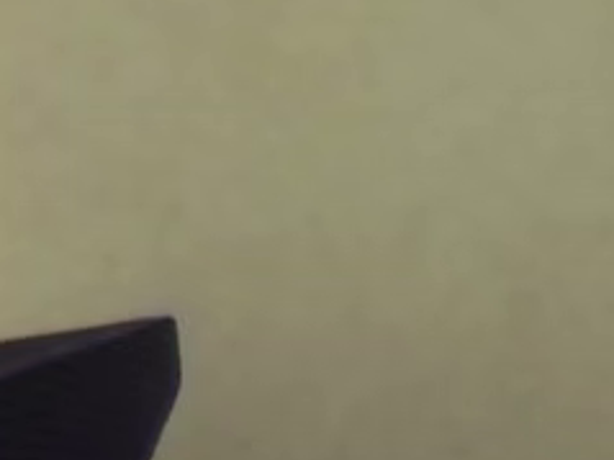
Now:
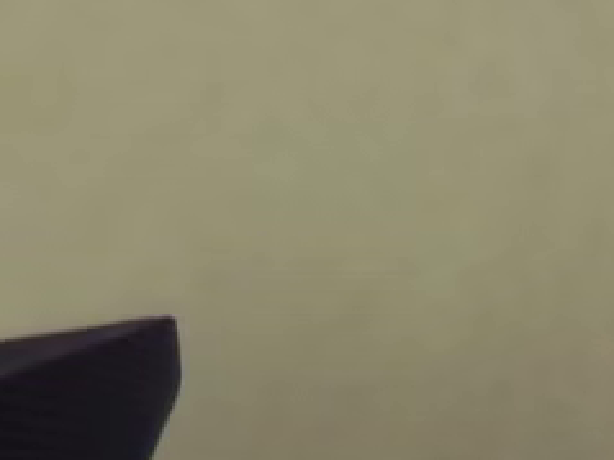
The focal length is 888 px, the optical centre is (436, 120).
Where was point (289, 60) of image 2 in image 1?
[580, 81]
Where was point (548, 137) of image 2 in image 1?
out of view
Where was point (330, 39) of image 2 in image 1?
out of view
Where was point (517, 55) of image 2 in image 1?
out of view
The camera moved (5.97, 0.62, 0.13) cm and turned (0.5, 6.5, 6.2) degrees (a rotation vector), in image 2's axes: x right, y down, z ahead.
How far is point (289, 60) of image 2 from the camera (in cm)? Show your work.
Match in image 1: (580, 81)
Lens distortion: small
Corrected for the turn = (580, 81) rotated by (-0.5, -6.5, -6.2) degrees = (474, 79)
Shift in x = 474 - 289 = 185 px
Pixels from centre = 474 - 436 = 38 px
Depth = (focal length · move right - pixels from centre · move ahead) / shift = (888 · 5.97 - 38 · 0.13) / 185 = (5301.36 - 4.94) / 185 = 5296.42 / 185 = 28.6 cm
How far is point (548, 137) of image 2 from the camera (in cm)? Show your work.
Match in image 1: out of view, so can't triangulate
Depth by eye ≈ 30.2 cm
